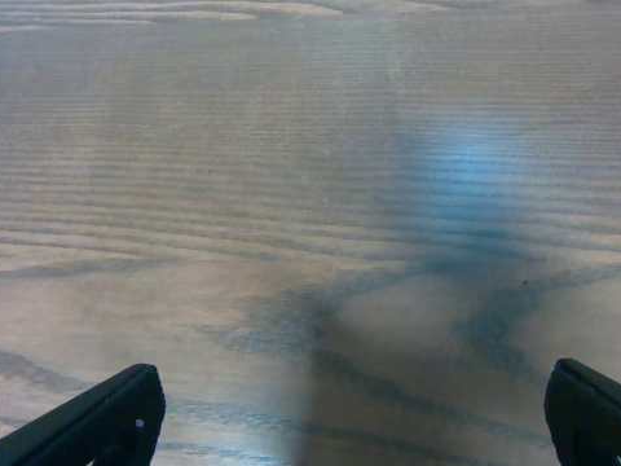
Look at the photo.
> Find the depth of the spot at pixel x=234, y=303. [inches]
The camera is 8.3 inches from the spot at pixel x=234, y=303.
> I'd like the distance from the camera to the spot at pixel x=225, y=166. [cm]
About 24.6 centimetres from the camera.
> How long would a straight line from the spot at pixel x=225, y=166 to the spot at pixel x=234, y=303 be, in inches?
About 3.2 inches apart.
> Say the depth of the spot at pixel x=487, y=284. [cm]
Approximately 19.2 centimetres.
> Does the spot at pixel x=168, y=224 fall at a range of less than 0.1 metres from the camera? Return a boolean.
False
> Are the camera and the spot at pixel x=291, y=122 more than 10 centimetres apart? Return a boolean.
True
